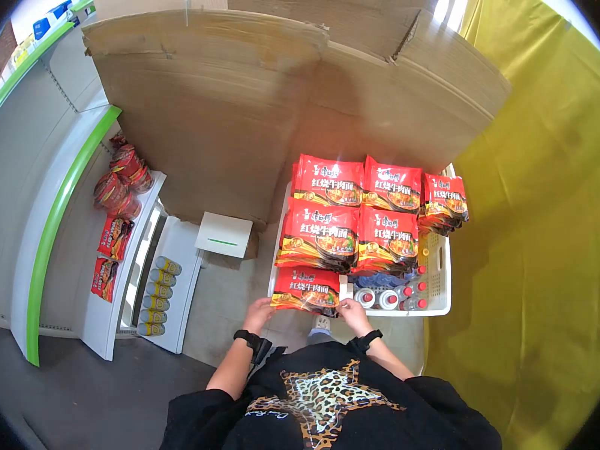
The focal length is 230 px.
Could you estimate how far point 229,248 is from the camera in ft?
3.780

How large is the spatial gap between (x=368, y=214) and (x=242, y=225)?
0.787m

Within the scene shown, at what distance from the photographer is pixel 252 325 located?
1.581 ft

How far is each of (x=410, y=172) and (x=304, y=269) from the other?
0.405 metres

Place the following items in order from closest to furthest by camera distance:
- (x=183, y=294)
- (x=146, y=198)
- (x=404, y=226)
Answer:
(x=404, y=226) → (x=146, y=198) → (x=183, y=294)

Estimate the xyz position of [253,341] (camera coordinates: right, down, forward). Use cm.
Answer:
(-10.2, 25.9, 45.5)

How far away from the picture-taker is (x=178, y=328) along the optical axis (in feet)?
3.661

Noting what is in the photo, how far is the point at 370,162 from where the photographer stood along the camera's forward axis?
580mm

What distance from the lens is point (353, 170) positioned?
57.7cm

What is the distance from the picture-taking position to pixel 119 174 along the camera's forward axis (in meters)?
0.632

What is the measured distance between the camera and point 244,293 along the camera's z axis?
1339 mm

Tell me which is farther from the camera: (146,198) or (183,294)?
(183,294)

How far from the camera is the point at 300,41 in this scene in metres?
0.295

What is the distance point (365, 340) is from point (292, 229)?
0.316m

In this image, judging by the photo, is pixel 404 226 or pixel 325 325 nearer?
pixel 404 226

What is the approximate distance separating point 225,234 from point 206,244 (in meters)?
0.120

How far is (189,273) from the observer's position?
1.248 m

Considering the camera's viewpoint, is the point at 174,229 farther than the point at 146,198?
Yes

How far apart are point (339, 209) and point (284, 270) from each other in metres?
0.246

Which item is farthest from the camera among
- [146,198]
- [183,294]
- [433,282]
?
[183,294]

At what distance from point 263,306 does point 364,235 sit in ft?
1.008

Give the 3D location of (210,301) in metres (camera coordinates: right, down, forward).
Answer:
(-0.536, 0.459, 1.252)

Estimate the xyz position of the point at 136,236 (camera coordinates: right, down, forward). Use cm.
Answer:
(-65.3, 4.6, 75.0)
